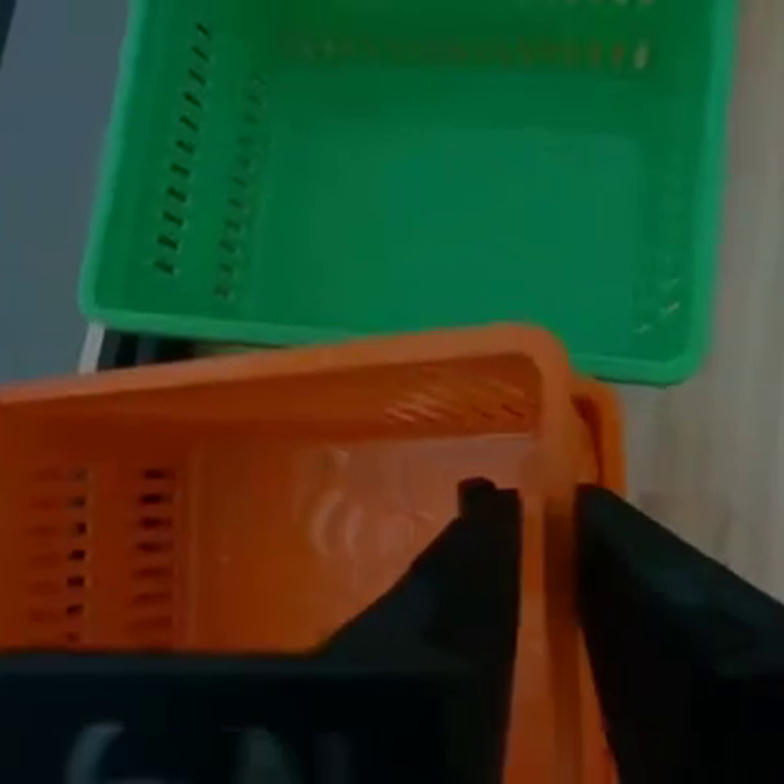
Compared to the green basket seen at (406,164), is the orange basket seen at (212,497) more to the left or to the right in this photo? Left.
As seen in this image, should the gripper go down or up to get clear of the green basket seen at (406,164)? Down.
Relative to the photo, should the green basket seen at (406,164) be pushed down or up so it arrives at the orange basket seen at (212,497)? Down.
Is the gripper's fingertip position past the orange basket seen at (212,497) after moving 11 centimetres forward? Yes or no? Yes.
